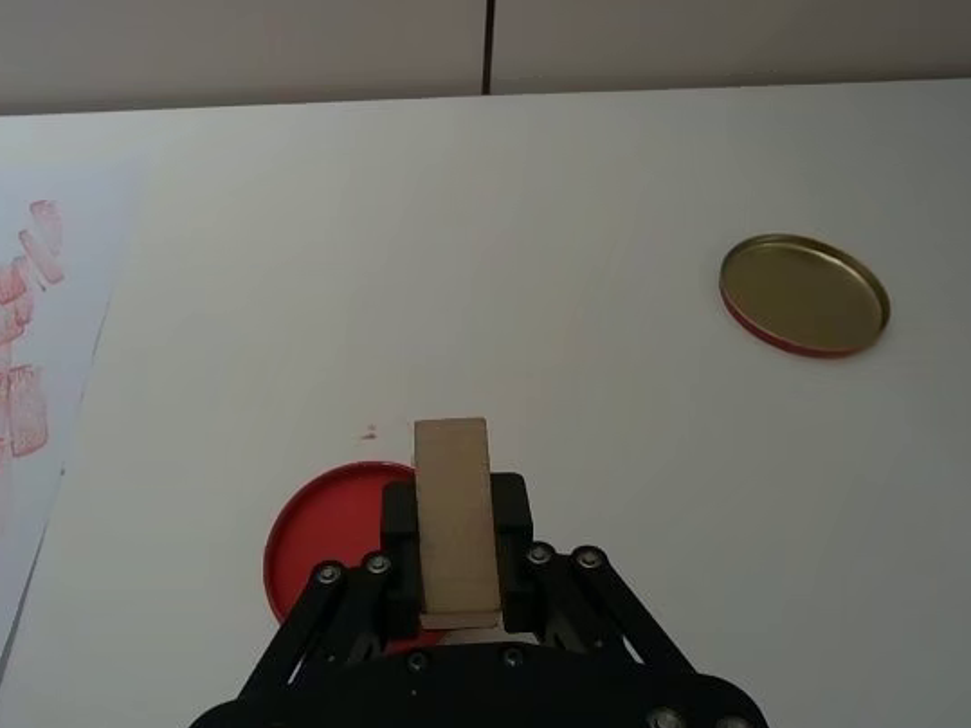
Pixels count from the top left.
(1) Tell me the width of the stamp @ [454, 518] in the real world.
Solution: 0.017 meters
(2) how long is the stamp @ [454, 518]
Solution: 0.047 meters
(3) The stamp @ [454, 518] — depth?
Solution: 0.162 meters
